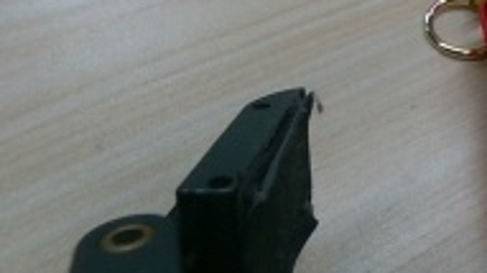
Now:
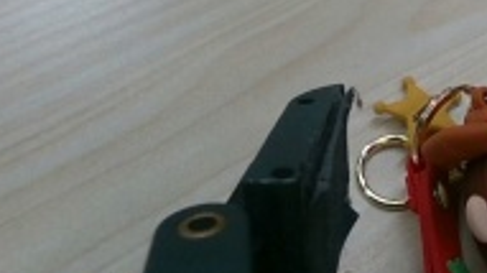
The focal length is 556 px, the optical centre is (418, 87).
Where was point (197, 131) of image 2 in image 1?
out of view
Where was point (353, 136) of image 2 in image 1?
out of view
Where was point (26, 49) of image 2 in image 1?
out of view
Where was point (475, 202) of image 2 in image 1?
out of view
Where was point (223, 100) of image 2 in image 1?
out of view
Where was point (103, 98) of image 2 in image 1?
out of view
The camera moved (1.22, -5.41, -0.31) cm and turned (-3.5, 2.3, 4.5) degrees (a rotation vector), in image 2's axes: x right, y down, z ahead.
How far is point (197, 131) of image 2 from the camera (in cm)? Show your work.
Match in image 1: out of view, so can't triangulate
Estimated depth ~ 17.0 cm
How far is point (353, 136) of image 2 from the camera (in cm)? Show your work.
Match in image 1: out of view, so can't triangulate
Estimated depth ~ 17.4 cm
